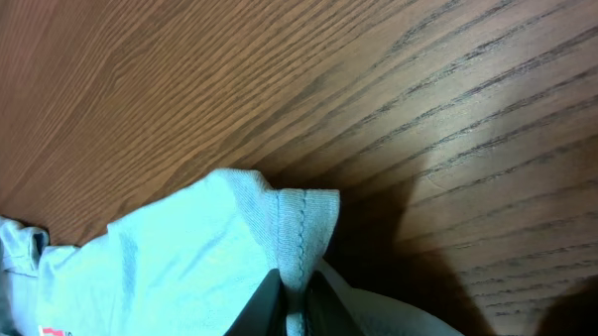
Which one is closer up, point (11, 149) or point (405, 67)? Return JSON. Answer: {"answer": "point (405, 67)"}
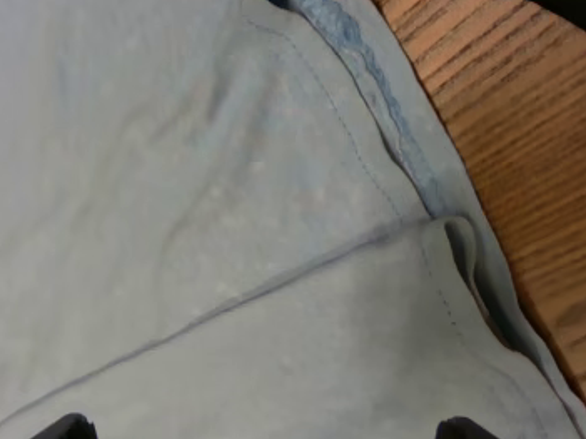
Which one is closer up, point (199, 221) or point (505, 99)? Return JSON. Answer: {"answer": "point (505, 99)"}
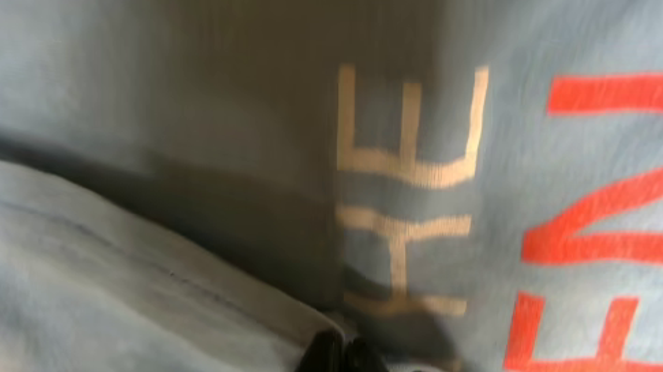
Which one is closer up, point (332, 359) or point (62, 314)? Return JSON. Answer: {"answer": "point (332, 359)"}
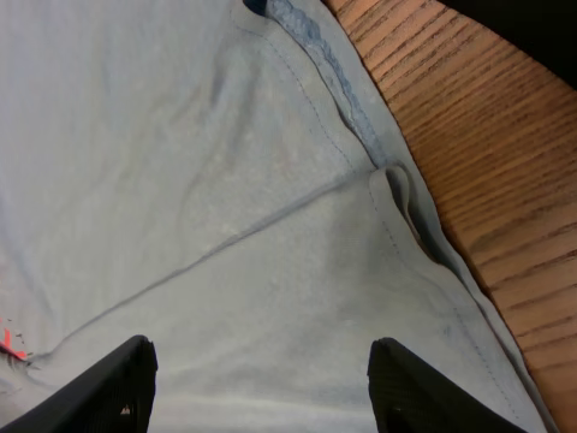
Which one is closer up, point (140, 92) or point (341, 69)? Return JSON. Answer: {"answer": "point (341, 69)"}
